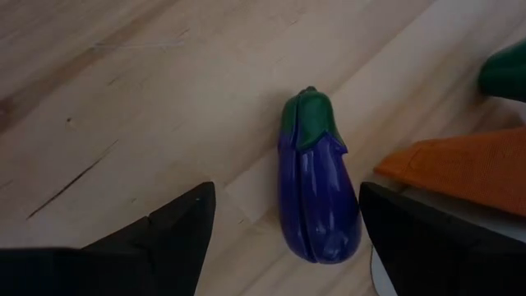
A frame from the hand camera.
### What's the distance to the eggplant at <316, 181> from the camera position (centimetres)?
Somewhere near 9.4cm.

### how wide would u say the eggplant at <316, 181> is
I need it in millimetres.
The eggplant at <316, 181>: about 26mm.

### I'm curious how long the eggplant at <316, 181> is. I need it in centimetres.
Maybe 6.4cm.

